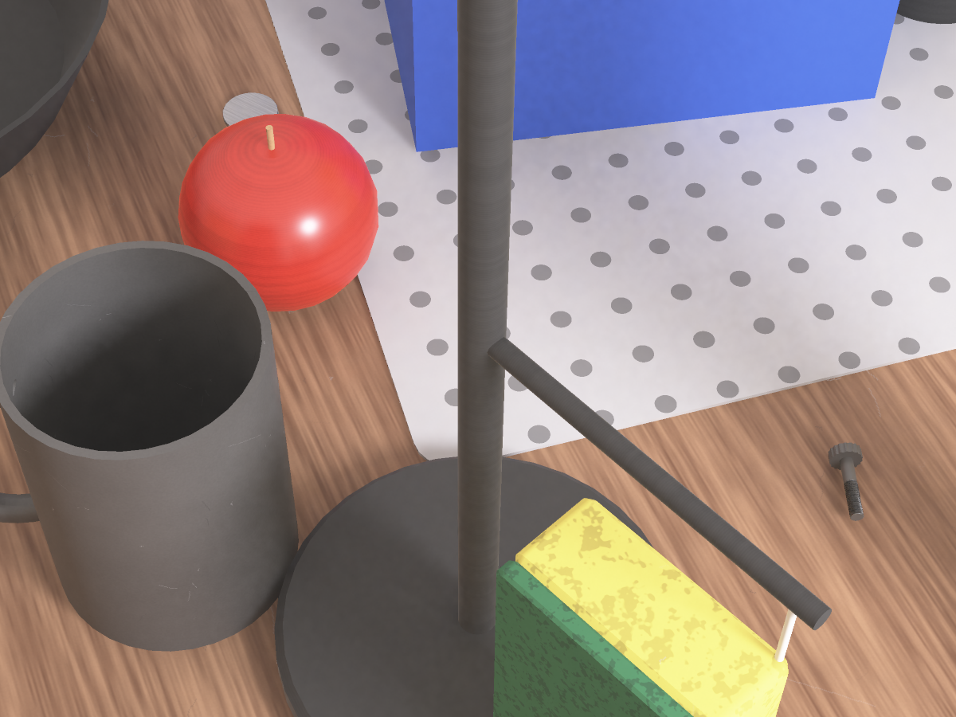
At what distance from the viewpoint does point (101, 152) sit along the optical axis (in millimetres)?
740

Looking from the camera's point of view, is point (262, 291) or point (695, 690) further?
point (262, 291)

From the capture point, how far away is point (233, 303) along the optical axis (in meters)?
0.561

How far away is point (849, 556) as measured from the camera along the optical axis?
622 millimetres

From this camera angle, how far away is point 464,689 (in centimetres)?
57.3

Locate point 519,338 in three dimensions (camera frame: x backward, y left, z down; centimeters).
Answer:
(-67.9, -1.6, -0.7)

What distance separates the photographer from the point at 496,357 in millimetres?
464

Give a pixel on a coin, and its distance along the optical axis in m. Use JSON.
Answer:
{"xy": [248, 107], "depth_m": 0.755}

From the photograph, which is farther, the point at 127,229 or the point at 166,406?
the point at 127,229

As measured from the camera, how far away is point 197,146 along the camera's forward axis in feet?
2.437

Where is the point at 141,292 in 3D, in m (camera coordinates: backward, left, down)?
(-0.574, 0.109, -0.021)

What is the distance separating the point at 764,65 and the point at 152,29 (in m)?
0.270

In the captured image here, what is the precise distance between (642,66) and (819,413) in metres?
0.165

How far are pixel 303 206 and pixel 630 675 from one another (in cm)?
25.8

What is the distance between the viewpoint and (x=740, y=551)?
0.425m

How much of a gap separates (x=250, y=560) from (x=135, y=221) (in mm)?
196

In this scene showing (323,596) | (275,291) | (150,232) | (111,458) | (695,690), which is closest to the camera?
(695,690)

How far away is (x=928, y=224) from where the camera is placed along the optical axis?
2.354 feet
